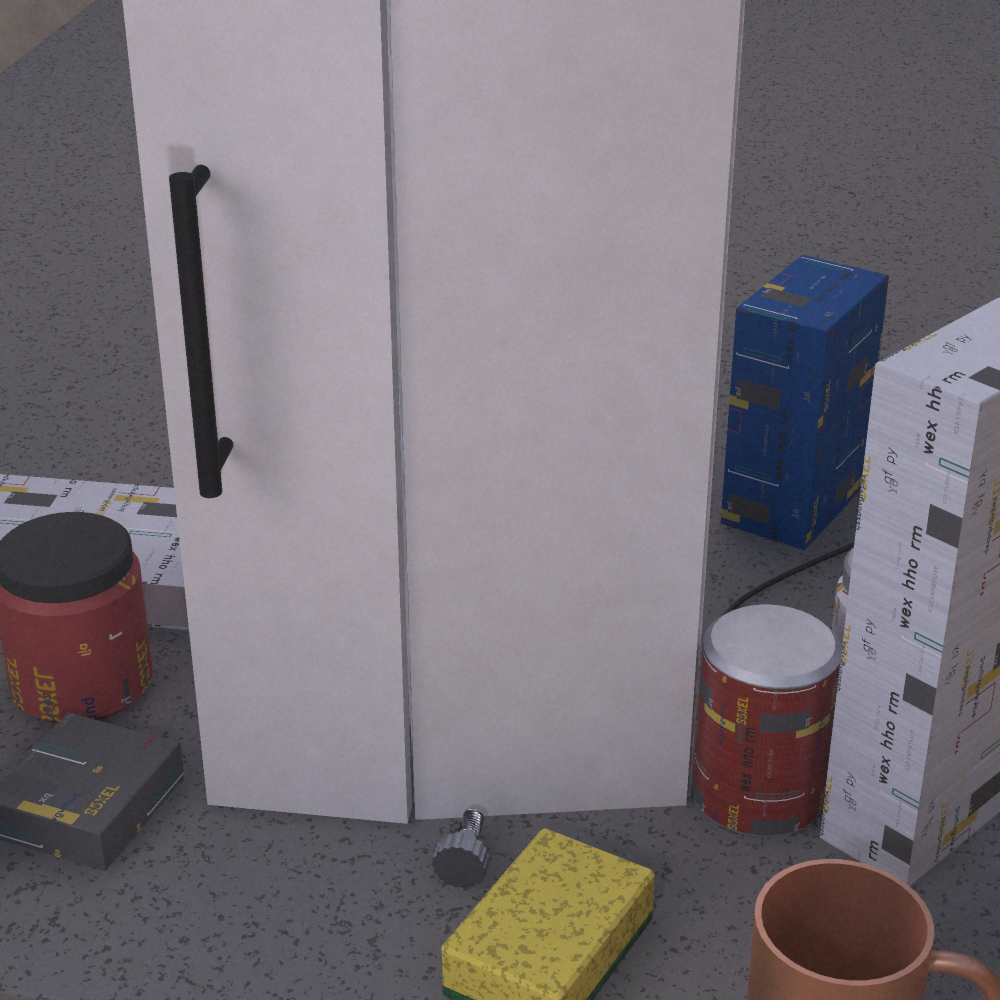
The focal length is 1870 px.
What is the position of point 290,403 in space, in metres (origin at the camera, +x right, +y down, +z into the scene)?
(-0.101, -0.047, 0.904)

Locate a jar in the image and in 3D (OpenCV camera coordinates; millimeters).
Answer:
(73, 617), at (-244, 67, 1069)

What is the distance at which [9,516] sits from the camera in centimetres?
125.0

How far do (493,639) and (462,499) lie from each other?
88mm

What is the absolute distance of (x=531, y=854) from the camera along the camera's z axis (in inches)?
38.10

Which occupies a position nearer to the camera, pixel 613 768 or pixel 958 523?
pixel 958 523

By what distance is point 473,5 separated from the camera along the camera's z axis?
2.644 feet

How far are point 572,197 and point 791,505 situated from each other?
463 mm

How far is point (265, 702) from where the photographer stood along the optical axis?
1.003 meters

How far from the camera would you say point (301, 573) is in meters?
0.956

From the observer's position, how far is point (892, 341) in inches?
60.95

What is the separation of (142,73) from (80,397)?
0.668 metres

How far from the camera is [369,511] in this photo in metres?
0.930

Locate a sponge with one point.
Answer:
(549, 925)

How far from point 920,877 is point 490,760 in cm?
23.9

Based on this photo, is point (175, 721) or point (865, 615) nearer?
point (865, 615)

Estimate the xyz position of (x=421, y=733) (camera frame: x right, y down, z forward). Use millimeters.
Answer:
(-42, 126, 1010)

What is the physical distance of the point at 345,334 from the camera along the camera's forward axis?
2.889ft
